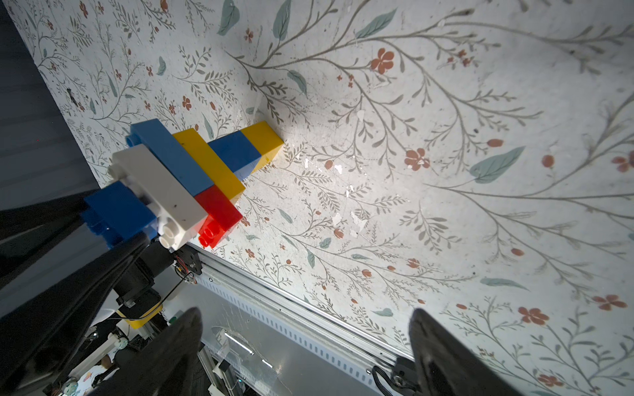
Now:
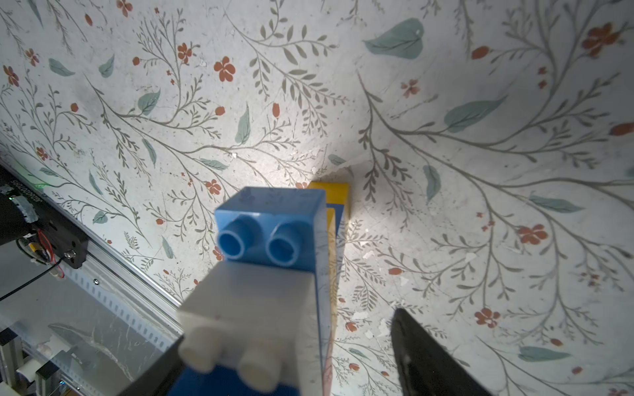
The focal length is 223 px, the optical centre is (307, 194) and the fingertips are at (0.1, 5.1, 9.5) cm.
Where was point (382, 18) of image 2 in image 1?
[216, 14]
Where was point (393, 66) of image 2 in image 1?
[235, 32]
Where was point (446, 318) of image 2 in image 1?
[389, 181]
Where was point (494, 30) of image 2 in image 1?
out of view
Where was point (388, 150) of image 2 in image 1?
[265, 82]
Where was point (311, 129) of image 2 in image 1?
[230, 102]
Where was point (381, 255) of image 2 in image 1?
[312, 157]
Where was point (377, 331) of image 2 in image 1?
[356, 227]
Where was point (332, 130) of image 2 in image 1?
[237, 94]
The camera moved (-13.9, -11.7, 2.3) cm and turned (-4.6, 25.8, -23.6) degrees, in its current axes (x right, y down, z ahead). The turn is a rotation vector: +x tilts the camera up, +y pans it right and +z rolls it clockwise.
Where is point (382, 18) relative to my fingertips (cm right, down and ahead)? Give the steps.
Match in image 1: (216, 14)
Lens distortion: small
With the camera's turn undone = (216, 14) rotated by (4.6, -25.8, 23.6) degrees = (181, -127)
Parallax in x = 181 - 382 = -201 px
Pixels from centre = 181 - 307 = -126 px
Depth = (focal length · move right - pixels from centre · move ahead) / parallax = (223 · (-13.9) - (-126) · 2.3) / (-201) = (-3099.7 - (-289.8)) / (-201) = -2809.9 / (-201) = 14.0 cm
Right of the camera ≈ 4.7 cm
Down from the camera ≈ -10.3 cm
Offset = (right, down, depth) - fingertips = (4.7, -10.3, 14.0) - (0.1, 5.1, 9.5) = (4.6, -15.4, 4.5) cm
Between the fingers? no
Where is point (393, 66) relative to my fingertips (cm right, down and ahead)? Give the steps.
Match in image 1: (235, 32)
Lens distortion: small
With the camera's turn undone = (235, 32) rotated by (4.6, -25.8, 23.6) degrees = (197, -82)
Parallax in x = 197 - 393 = -196 px
Pixels from centre = 197 - 307 = -110 px
Depth = (focal length · move right - pixels from centre · move ahead) / parallax = (223 · (-13.9) - (-110) · 2.3) / (-196) = (-3099.7 - (-253)) / (-196) = -2846.7 / (-196) = 14.5 cm
Right of the camera ≈ 5.6 cm
Down from the camera ≈ -7.7 cm
Offset = (right, down, depth) - fingertips = (5.6, -7.7, 14.5) - (0.1, 5.1, 9.5) = (5.5, -12.8, 5.0) cm
Between the fingers? no
